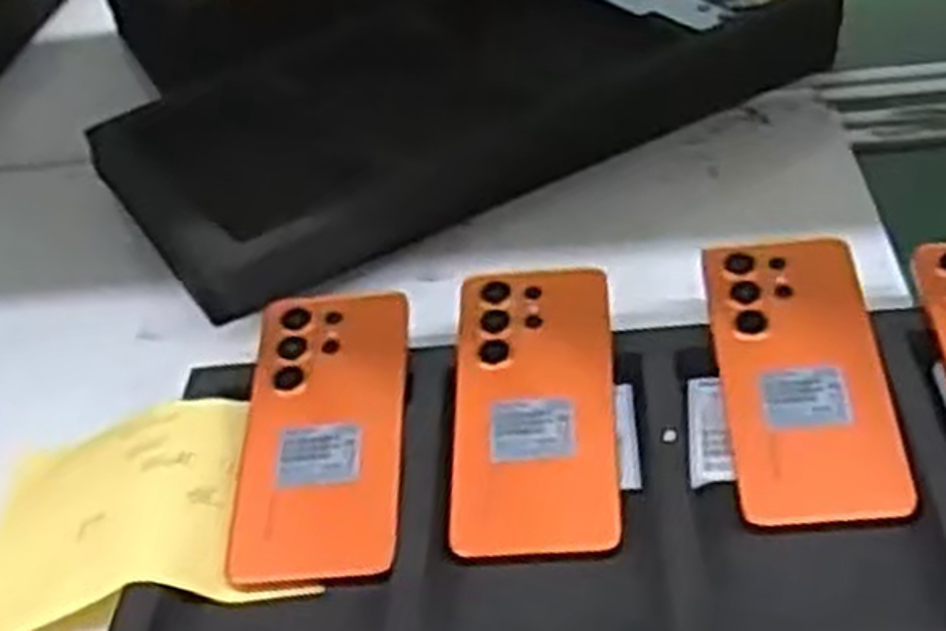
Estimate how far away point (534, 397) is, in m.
0.594
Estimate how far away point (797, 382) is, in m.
0.592
